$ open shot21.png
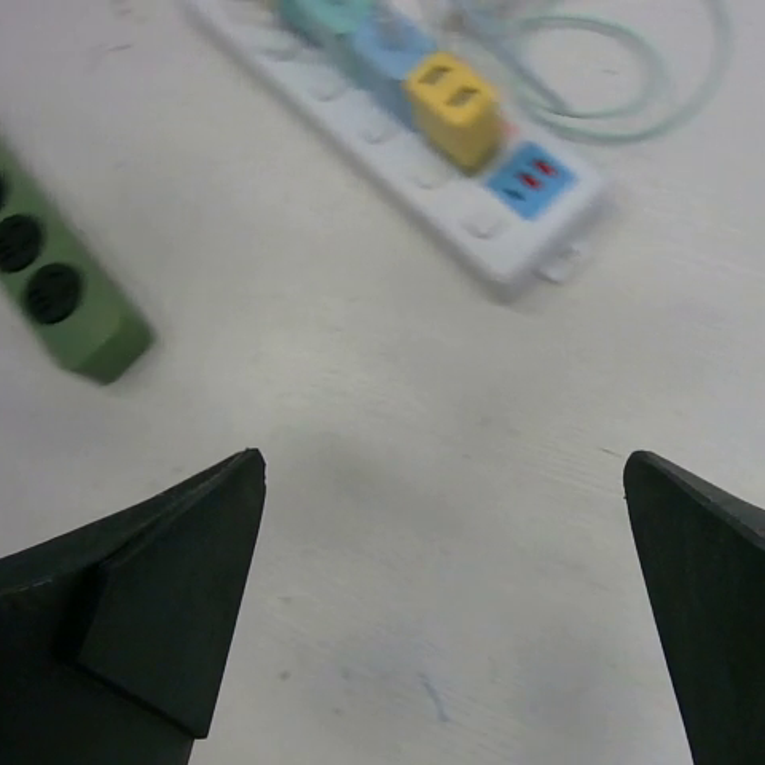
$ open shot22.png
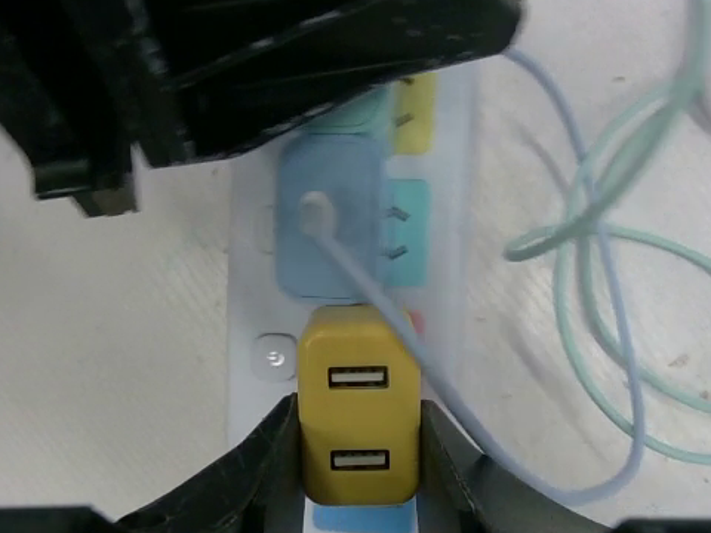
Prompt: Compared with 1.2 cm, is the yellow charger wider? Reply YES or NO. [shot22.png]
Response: YES

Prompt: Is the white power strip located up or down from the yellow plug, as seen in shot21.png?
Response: Down

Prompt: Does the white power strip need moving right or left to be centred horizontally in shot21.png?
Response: Left

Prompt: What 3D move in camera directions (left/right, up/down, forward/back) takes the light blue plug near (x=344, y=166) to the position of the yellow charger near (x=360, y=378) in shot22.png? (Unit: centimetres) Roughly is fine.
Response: Right by 0 cm, then down by 5 cm, then back by 1 cm

